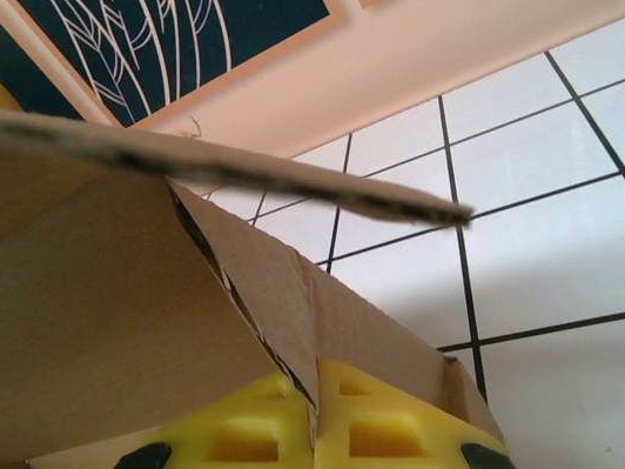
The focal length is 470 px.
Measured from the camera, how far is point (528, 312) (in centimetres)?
24.2

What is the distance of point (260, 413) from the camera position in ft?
0.239

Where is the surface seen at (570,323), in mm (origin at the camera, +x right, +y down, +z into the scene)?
(124, 43, 225)

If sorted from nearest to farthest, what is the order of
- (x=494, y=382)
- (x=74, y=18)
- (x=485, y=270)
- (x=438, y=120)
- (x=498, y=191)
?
(x=494, y=382) < (x=485, y=270) < (x=498, y=191) < (x=438, y=120) < (x=74, y=18)

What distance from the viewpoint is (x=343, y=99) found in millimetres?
521

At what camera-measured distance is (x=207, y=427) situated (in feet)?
0.226

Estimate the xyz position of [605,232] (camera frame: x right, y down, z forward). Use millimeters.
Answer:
(159, -1, 252)

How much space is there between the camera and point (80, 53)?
53.9 centimetres

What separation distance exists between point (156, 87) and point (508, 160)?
41.1 centimetres

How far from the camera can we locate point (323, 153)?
1.655 feet

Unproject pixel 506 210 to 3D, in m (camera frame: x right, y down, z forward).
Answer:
(0.126, -0.015, 0.301)

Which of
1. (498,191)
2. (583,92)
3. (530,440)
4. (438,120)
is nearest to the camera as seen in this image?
(530,440)

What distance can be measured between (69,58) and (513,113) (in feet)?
1.633

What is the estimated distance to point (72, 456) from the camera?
22.8 centimetres

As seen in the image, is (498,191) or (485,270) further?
(498,191)

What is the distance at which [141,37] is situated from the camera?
1.686 feet

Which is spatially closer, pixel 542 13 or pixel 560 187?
pixel 560 187

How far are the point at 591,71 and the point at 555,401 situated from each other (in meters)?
0.282

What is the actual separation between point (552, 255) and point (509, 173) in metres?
0.087

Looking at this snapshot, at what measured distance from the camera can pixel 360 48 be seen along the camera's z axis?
484 millimetres

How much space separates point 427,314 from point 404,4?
325mm

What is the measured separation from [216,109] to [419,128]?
253mm

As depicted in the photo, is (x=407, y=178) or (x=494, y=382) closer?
(x=494, y=382)
